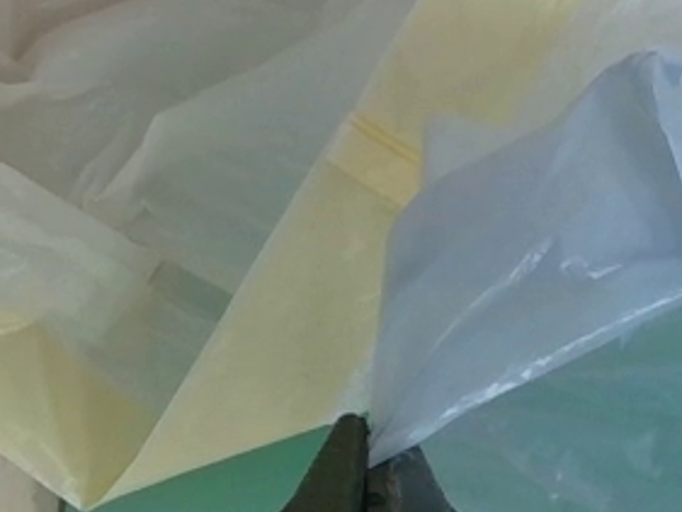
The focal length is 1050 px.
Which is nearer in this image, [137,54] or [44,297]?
[44,297]

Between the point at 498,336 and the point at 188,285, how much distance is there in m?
0.098

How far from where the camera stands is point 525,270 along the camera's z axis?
13.9 centimetres

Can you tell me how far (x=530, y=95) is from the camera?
0.186 m

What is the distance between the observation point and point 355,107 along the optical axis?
0.189 metres

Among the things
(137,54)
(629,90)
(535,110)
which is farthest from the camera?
(137,54)

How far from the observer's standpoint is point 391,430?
0.134 meters

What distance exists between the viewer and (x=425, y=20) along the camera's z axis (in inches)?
7.24

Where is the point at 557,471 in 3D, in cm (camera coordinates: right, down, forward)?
(4.1, 4.1, 19.4)

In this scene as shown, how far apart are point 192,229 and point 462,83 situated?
0.207ft

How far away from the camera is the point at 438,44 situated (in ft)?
0.607

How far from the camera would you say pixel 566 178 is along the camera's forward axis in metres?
0.144

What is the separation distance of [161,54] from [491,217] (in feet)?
0.333

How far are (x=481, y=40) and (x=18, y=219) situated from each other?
0.278 ft

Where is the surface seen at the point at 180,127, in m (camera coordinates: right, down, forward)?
(-0.032, -0.025, 0.210)

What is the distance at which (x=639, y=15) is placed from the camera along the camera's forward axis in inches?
7.14

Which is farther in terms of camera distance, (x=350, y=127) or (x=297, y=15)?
(x=297, y=15)

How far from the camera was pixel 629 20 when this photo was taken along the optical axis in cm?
18.2

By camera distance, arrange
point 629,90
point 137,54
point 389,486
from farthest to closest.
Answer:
point 137,54
point 629,90
point 389,486

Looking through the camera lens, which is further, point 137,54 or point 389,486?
point 137,54

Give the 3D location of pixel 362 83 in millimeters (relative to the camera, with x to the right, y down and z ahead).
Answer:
(4, -33, 202)

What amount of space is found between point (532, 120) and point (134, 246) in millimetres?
81

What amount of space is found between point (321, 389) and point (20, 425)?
0.061 metres
